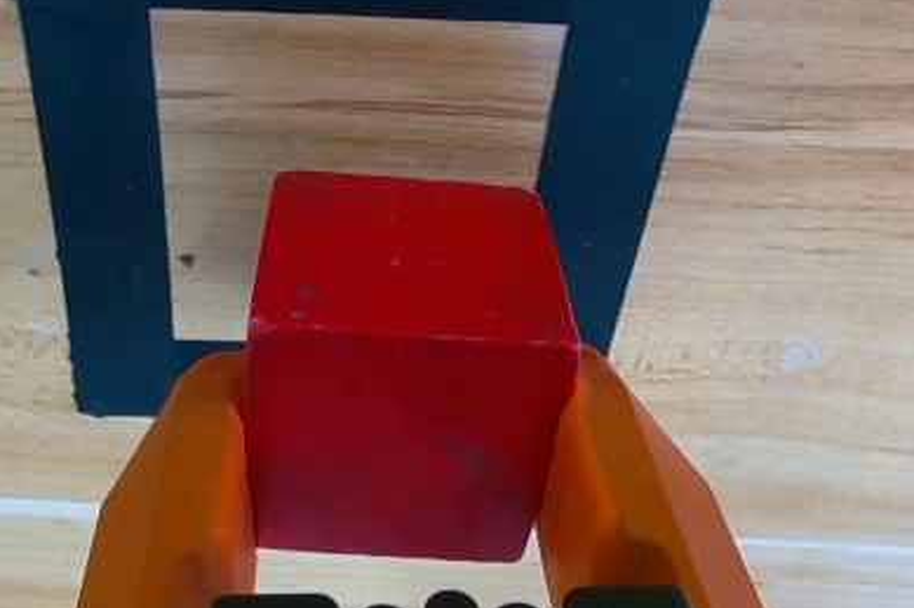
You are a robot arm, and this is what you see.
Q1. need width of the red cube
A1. Around 1.6 in.

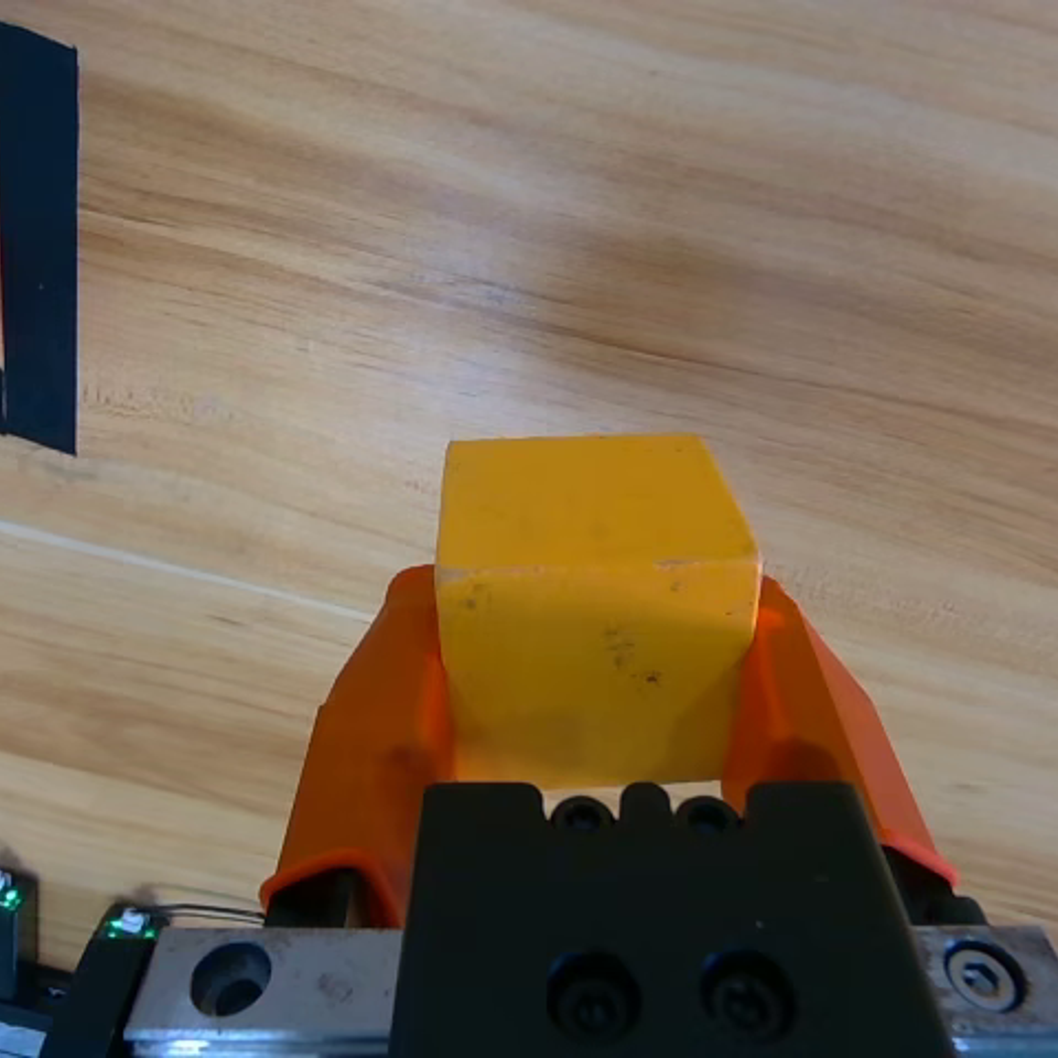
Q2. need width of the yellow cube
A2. Around 1.7 in.

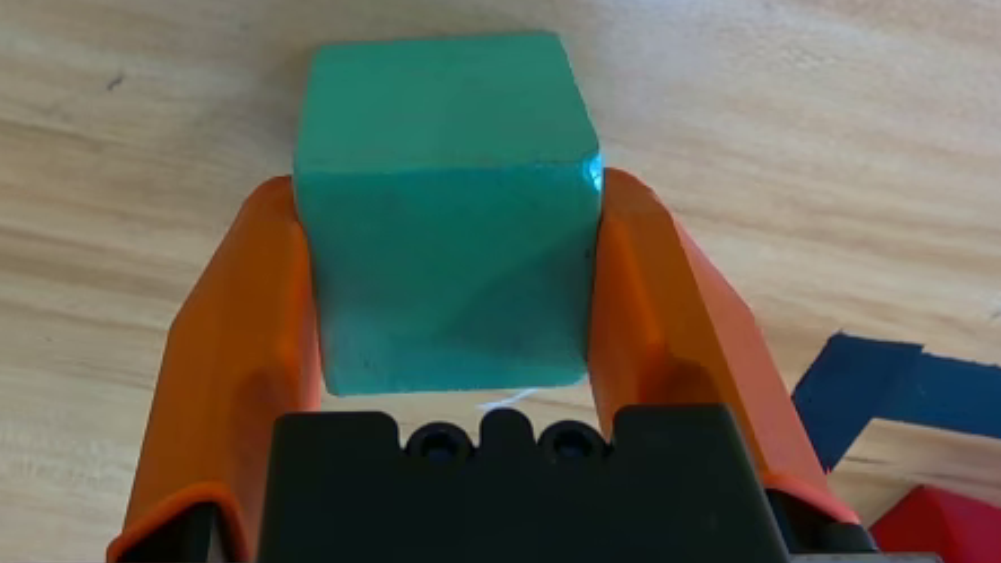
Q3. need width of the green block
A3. Around 1.6 in.

